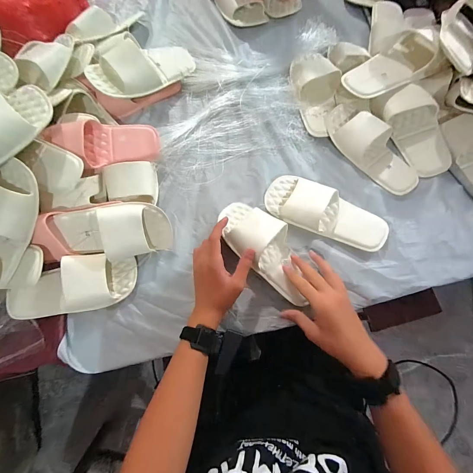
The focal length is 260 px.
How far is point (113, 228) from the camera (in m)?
0.445
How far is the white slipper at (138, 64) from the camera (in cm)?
57.0
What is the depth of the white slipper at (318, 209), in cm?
48.6
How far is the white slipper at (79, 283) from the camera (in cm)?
47.1
